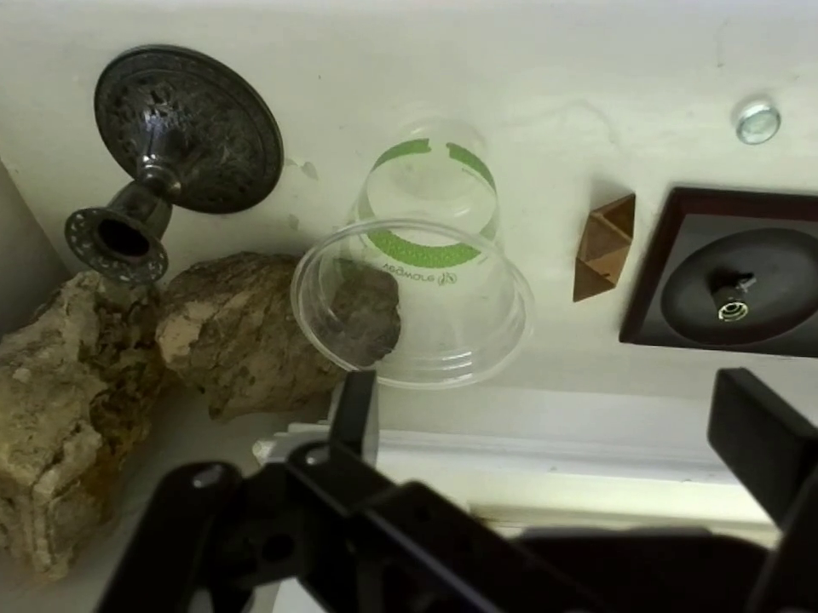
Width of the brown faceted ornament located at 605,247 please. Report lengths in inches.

1 in

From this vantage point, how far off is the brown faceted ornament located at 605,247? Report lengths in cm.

That's 32 cm.

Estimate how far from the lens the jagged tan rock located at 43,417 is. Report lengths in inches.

Depth: 12 in.

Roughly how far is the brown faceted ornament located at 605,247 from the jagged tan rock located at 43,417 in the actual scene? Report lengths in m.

Somewhere around 0.30 m.

